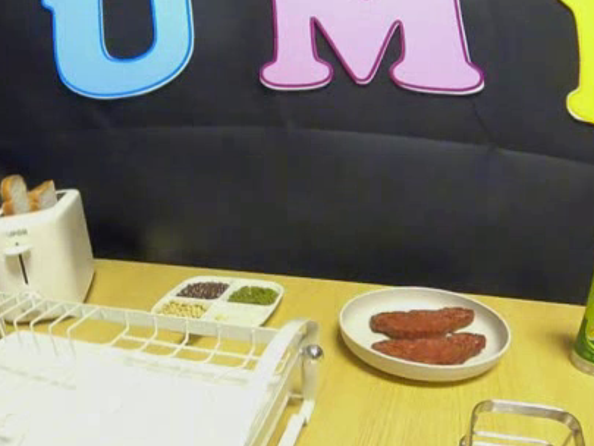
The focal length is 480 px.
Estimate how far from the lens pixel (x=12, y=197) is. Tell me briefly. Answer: Roughly 58.0 cm.
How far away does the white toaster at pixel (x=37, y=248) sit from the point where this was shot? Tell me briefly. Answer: Close to 53.4 cm.
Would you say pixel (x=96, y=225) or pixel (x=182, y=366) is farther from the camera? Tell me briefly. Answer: It would be pixel (x=96, y=225).
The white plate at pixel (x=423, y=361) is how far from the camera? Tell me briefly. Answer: The depth is 45.2 cm.
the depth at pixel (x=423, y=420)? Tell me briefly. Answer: Somewhere near 37.8 cm.
